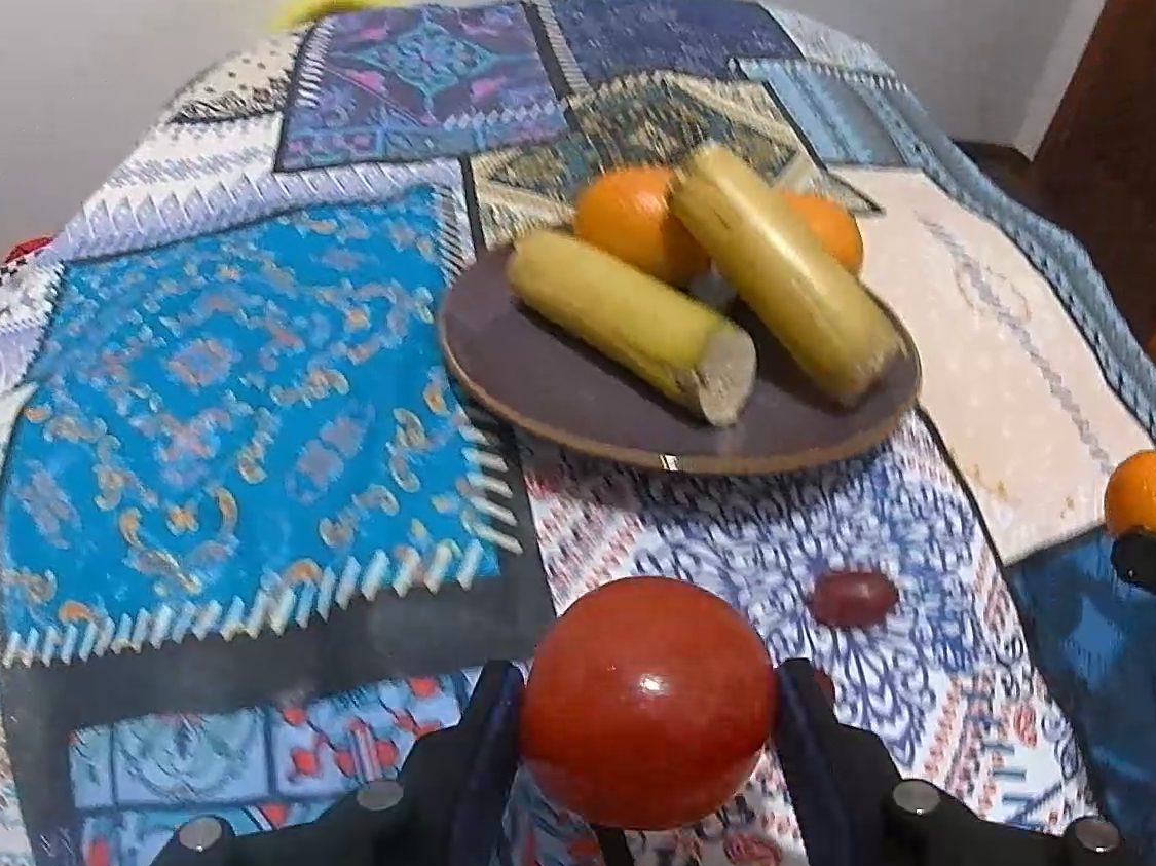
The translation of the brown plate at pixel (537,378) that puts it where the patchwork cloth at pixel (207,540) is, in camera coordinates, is 117 mm to the left, 58 mm down and 35 mm back.
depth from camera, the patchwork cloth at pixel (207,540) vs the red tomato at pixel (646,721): farther
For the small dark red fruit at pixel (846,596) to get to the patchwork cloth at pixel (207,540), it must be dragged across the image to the left.
